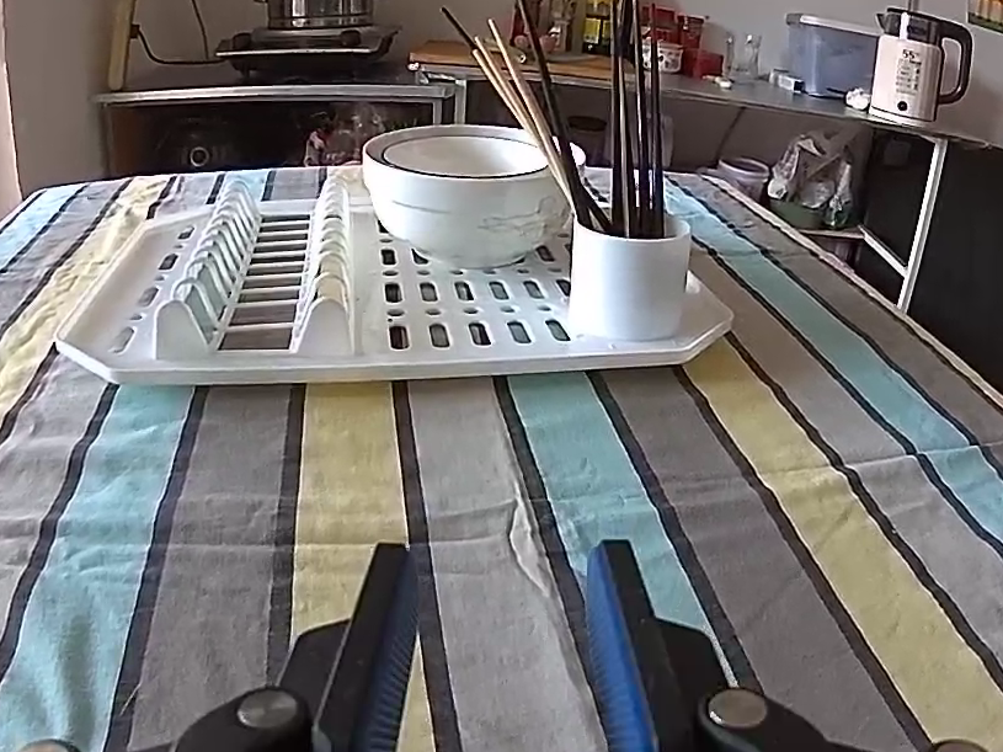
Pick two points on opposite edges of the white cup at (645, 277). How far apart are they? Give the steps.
True size ~ 6.4 cm
Endpoints: (572, 274), (686, 280)
Size in the image = sqrt((686 - 572)**2 + (280 - 274)**2) = 114 px
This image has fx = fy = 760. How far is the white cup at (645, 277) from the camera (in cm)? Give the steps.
Distance = focal length * true size / size in the image = 760 * 6.4 / 114 = 42.7 cm
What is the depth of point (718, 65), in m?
1.60
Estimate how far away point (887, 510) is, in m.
0.31
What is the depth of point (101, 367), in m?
0.35
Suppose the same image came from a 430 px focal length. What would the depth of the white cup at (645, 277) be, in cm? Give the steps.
Distance = focal length * true size / size in the image = 430 * 6.4 / 114 = 24.1 cm
